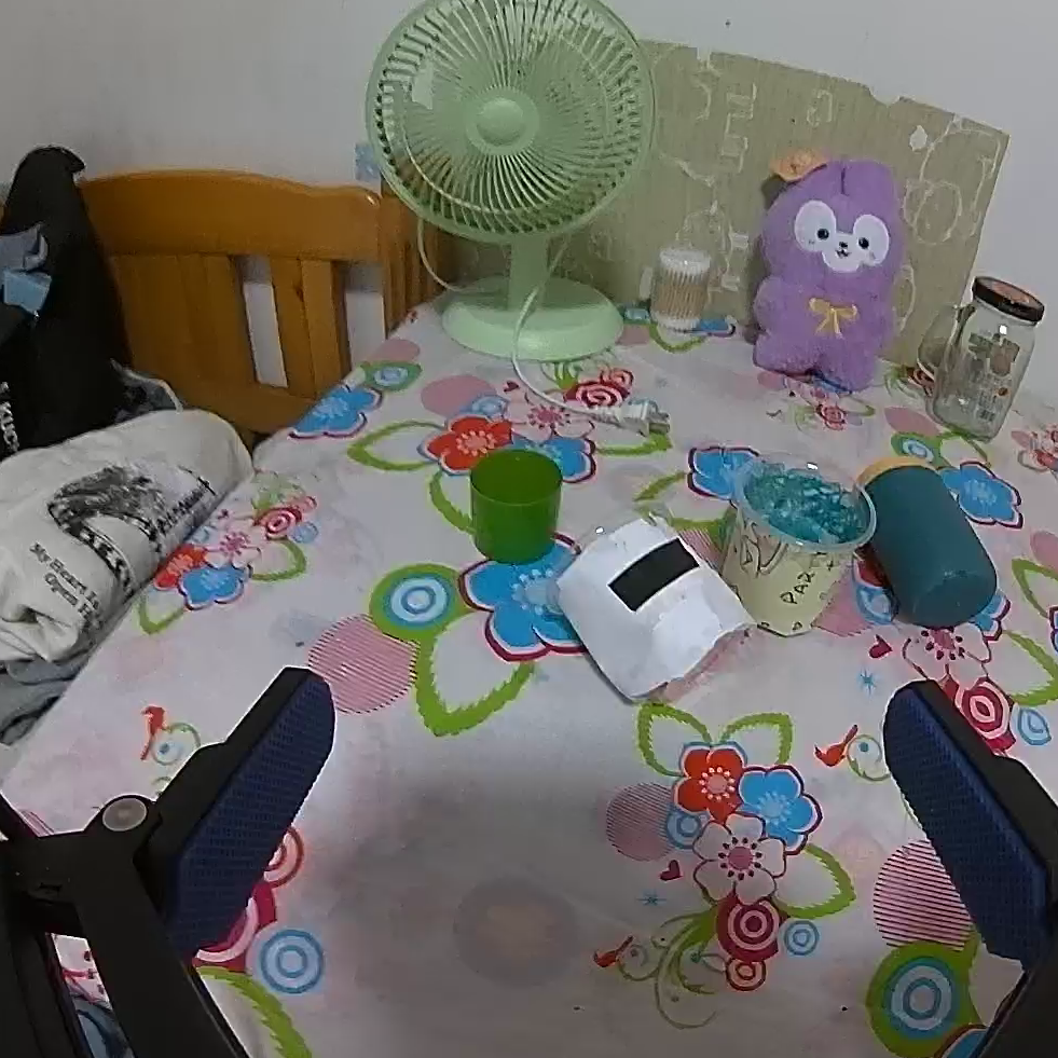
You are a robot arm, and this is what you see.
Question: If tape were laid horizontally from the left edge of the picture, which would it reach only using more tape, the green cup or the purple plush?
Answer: the purple plush

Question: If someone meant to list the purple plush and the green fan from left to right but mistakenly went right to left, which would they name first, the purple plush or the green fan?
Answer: the purple plush

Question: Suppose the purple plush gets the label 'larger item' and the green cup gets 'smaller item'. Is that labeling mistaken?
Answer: no

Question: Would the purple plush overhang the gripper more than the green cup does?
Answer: yes

